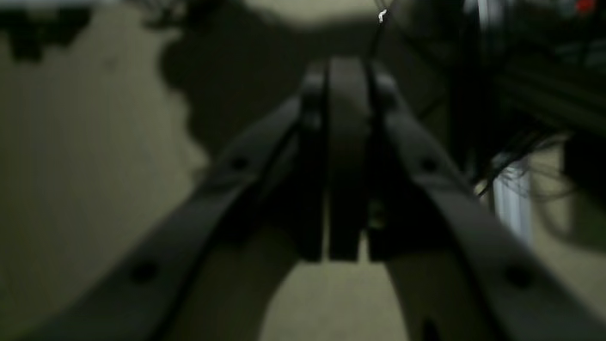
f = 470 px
> Is it point (x=39, y=92) or point (x=223, y=185) that's closer to the camera?
point (x=223, y=185)
> point (x=127, y=177) or point (x=132, y=286) nearer to camera
point (x=132, y=286)
> Say whether point (x=39, y=219) is located less than 60 inches from the camera that shot this.
Yes
> What distance separates point (x=99, y=73) from the camera in inches? A rough figure will do.
26
